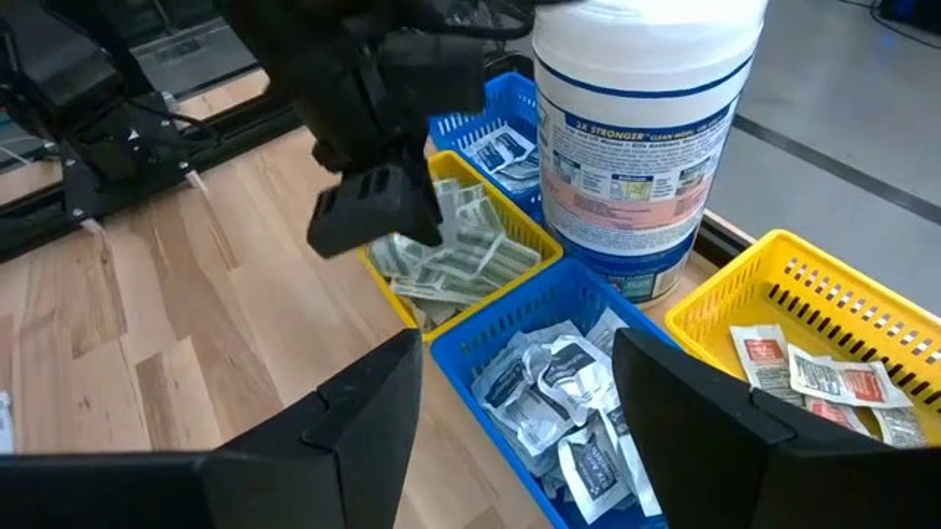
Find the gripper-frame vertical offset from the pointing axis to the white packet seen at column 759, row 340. down by 10.1 centimeters
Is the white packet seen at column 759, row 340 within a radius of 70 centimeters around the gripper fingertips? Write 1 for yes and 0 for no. 1
